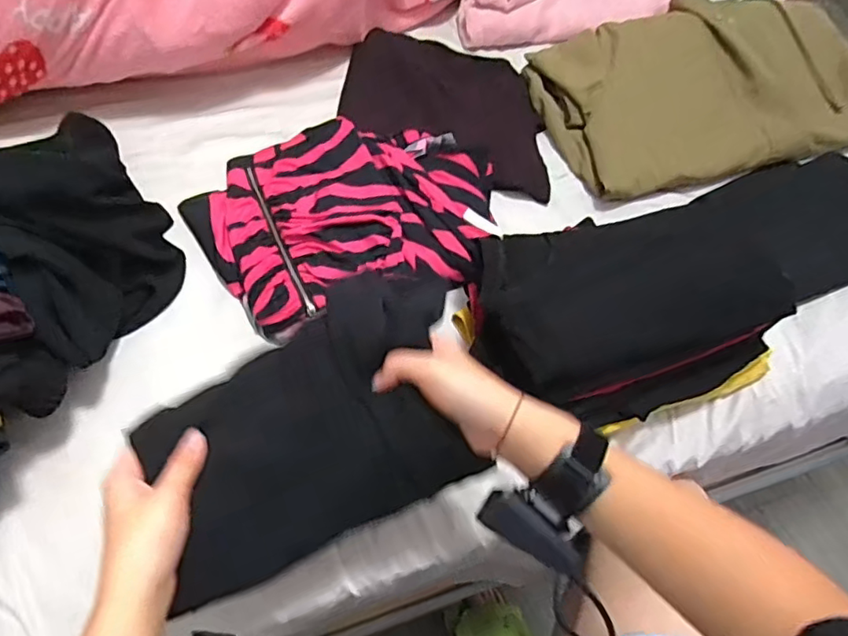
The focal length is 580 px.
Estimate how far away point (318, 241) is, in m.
0.66
